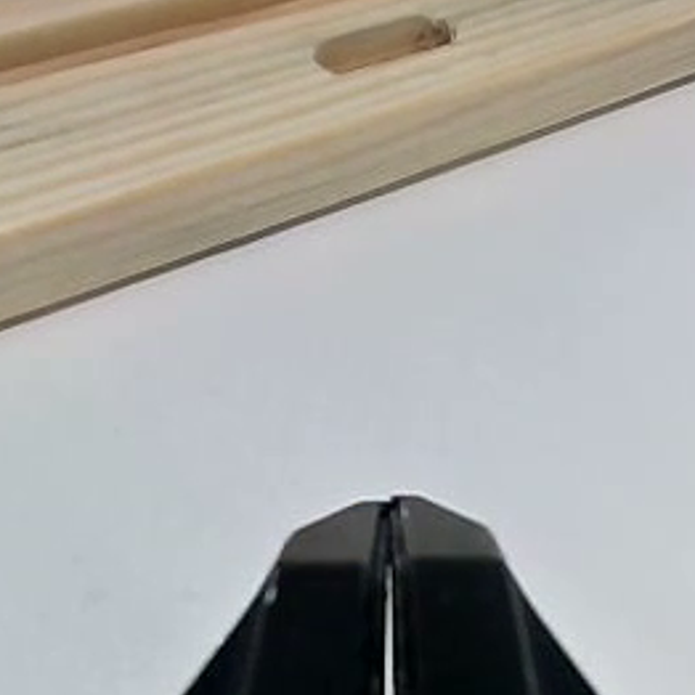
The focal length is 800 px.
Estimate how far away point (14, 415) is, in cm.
13.6
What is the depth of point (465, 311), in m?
0.158
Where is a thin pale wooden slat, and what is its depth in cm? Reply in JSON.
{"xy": [99, 176], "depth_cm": 13.6}
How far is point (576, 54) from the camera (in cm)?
16.8
